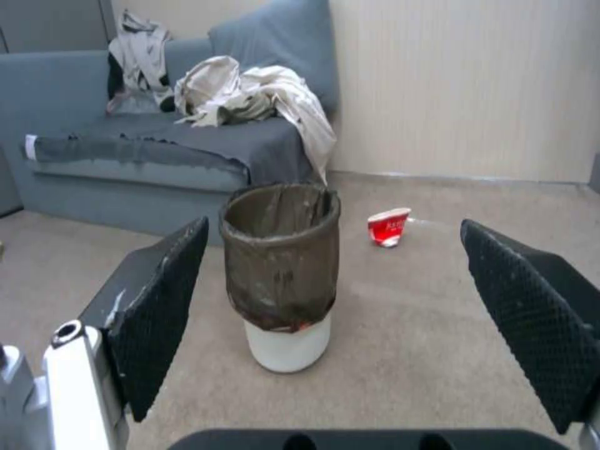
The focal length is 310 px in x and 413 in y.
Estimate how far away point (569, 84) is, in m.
1.20
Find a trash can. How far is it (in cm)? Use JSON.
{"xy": [283, 274], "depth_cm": 54.5}
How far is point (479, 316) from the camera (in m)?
0.73
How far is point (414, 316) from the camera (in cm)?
74.6
